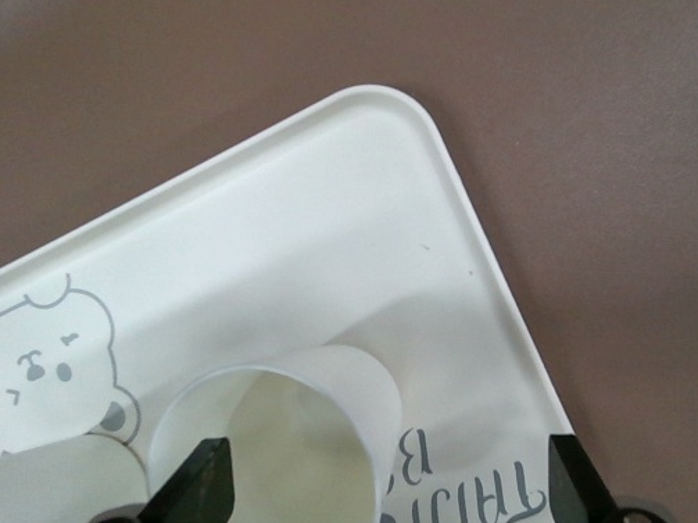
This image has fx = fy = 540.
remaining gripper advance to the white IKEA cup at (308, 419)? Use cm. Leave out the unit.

6.8

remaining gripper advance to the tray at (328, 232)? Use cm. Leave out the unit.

8.4

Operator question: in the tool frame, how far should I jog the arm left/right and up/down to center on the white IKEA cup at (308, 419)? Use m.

left: 0.039; down: 0.023

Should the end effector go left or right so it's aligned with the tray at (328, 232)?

left

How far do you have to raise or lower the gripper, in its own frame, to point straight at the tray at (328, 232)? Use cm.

up: 5.8

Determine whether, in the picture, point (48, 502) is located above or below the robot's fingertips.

below

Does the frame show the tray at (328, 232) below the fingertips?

no

